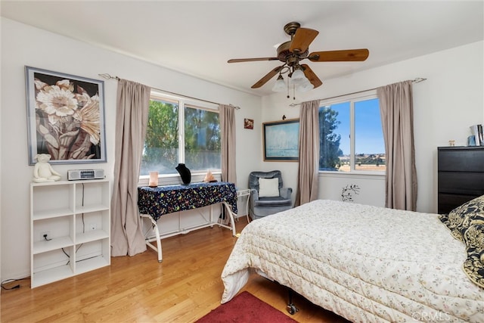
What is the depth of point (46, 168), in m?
2.209
